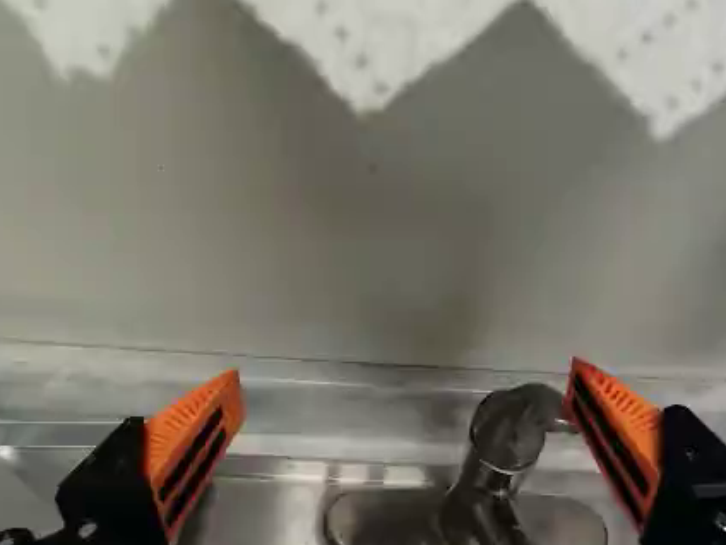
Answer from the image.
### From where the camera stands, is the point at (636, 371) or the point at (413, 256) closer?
the point at (413, 256)

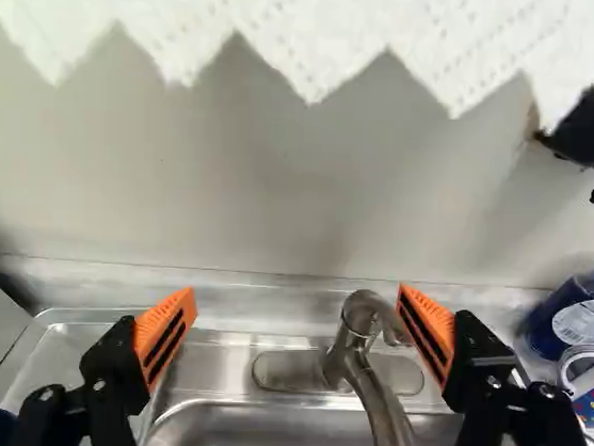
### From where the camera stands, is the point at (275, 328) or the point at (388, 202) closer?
the point at (388, 202)

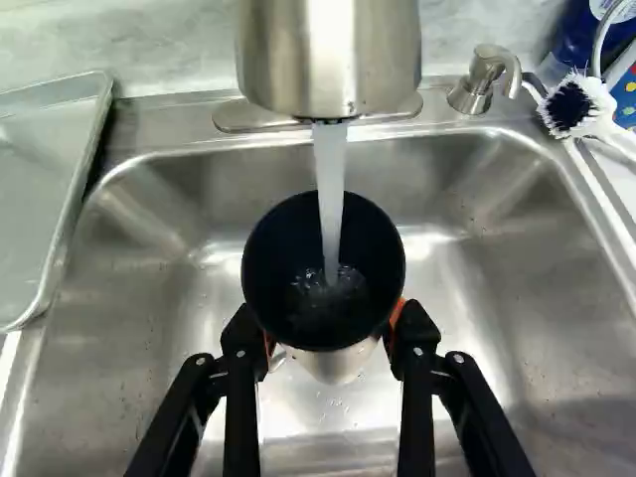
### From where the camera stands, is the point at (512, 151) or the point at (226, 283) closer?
the point at (512, 151)

